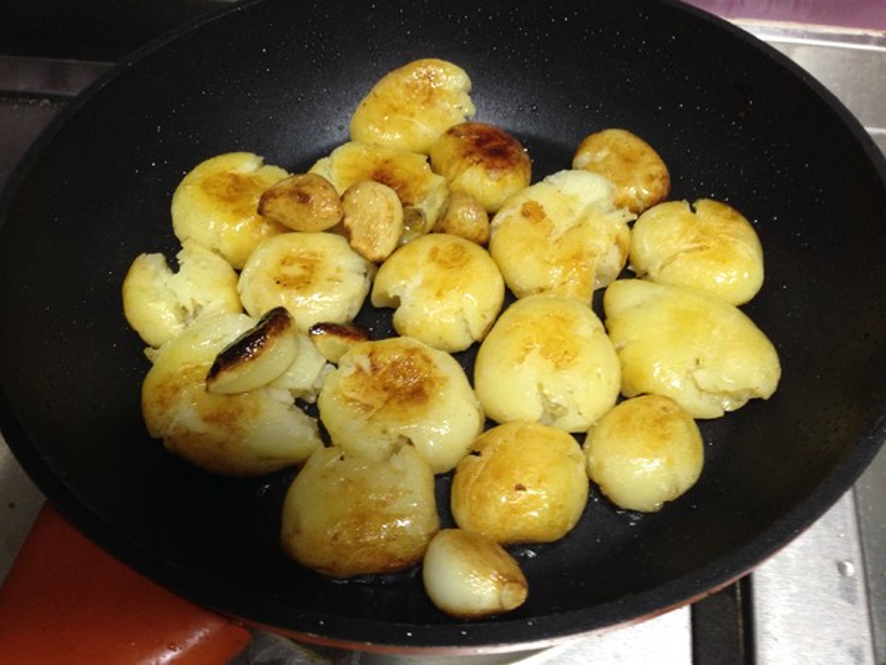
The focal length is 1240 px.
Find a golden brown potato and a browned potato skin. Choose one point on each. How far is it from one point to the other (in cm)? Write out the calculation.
Golden brown potato: at (222, 415), depth ≈ 37.4 cm
Browned potato skin: at (359, 513), depth ≈ 35.2 cm
Offset in the image plane ≈ 5.0 cm
Depth offset = 37.4 − 35.2 = 2.2 cm
Total distance = √(offset in the image plane² + depth offset²) = √(5.0² + 2.2²) = 5.5 cm
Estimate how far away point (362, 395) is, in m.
0.380
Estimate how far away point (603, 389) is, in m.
0.381
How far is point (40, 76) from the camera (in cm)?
51.5
